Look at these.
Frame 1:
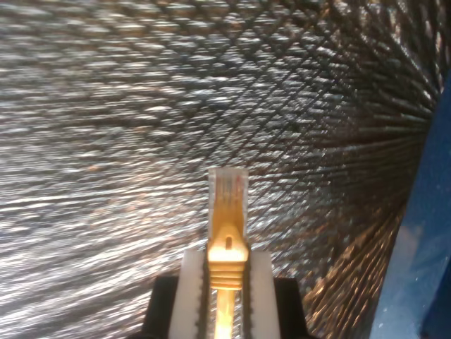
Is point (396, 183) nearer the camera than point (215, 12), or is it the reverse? point (215, 12)
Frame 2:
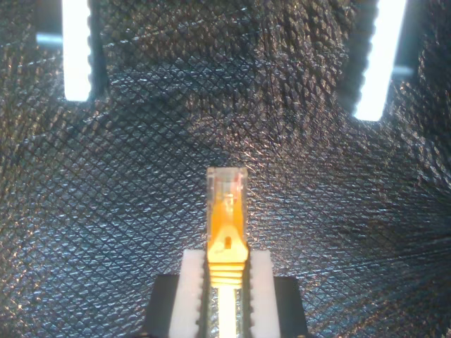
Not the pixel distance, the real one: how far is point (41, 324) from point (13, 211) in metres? 0.111 m
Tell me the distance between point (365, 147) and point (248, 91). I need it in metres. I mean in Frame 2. 0.132 m
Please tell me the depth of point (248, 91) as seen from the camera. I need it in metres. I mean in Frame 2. 0.428 m
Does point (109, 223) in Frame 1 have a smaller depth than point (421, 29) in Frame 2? yes
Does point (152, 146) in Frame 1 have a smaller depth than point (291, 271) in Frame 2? yes
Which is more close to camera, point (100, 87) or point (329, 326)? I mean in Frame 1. point (100, 87)
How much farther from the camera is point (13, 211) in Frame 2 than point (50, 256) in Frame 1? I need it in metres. 0.205 m
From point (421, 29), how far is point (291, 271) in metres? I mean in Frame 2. 0.282 m
